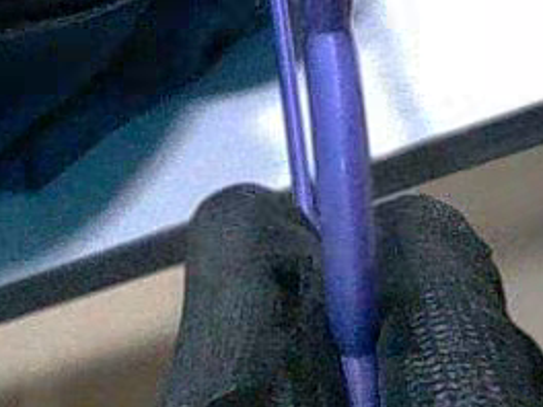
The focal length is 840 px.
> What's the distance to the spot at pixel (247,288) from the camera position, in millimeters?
73mm
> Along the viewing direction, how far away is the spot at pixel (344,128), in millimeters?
75mm
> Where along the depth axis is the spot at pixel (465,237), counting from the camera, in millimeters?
83mm
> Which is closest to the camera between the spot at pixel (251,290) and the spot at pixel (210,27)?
The spot at pixel (251,290)
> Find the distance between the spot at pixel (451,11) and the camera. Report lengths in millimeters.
276mm
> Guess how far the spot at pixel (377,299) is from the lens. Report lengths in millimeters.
74mm
